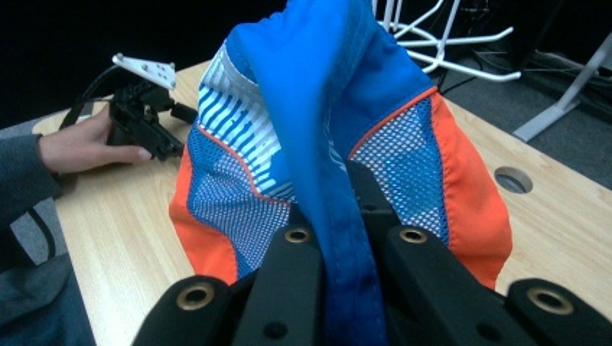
Operator: Tell me if the spot at pixel (466,130) is beyond 10 in from the camera.
Robot: yes
Operator: Tell me how far into the scene the spot at pixel (332,198) sits, measured from the camera. Report lengths in inches.
Robot: 3.1
Operator: Please tell me the depth of the spot at pixel (88,129) as seen from the camera. Report lengths in inches.
Robot: 15.6
Operator: depth from camera for the spot at pixel (536,108)
Report lengths in inches.
Robot: 60.9
Operator: I'd like the distance from the camera to the spot at pixel (165,52). Report lengths in inches.
Robot: 55.3
Operator: camera distance: the spot at pixel (354,185) less than the spot at pixel (396,127)?
Robot: yes
Operator: I need the actual distance from the spot at pixel (88,129) to the spot at pixel (354,185), not the on-screen one. Report lengths in inches.
Robot: 16.6
